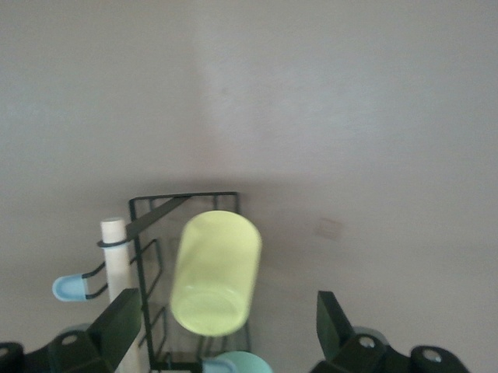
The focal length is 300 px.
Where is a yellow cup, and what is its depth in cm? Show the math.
Pixel: (220, 244)
Opposite edges: (203, 335), (227, 211)
Apparent size = √((227 - 203)² + (335 - 211)²) = 126 px
Real size ≈ 10.2 cm
Depth = focal length × real size / apparent size = 300 × 10.2 / 126 = 24.3 cm
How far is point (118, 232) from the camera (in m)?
0.201
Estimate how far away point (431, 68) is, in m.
0.327
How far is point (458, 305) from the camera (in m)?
0.363
